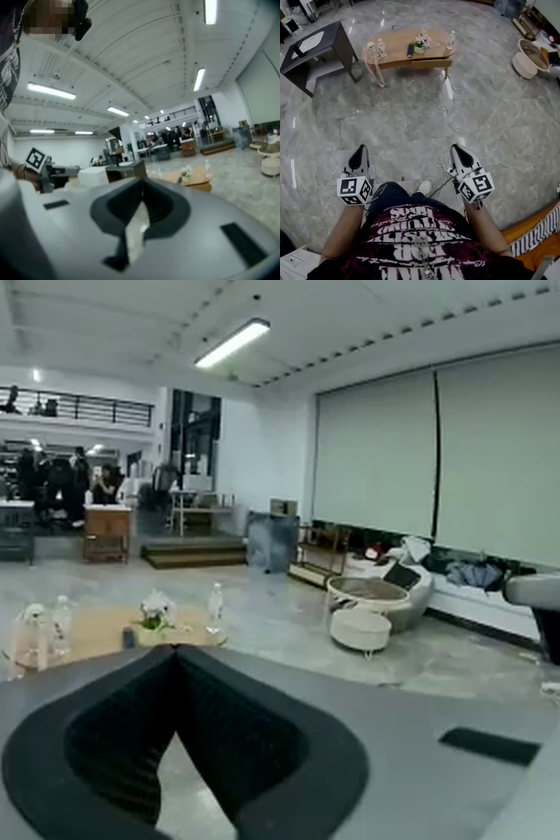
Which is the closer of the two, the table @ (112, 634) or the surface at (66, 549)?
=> the table @ (112, 634)
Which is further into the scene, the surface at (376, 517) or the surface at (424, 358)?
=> the surface at (376, 517)
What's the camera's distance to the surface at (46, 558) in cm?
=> 320 cm
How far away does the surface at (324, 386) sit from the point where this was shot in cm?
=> 385 cm
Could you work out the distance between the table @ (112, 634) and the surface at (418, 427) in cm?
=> 364 cm
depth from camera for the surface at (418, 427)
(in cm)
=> 331 cm
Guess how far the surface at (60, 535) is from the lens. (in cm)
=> 339 cm
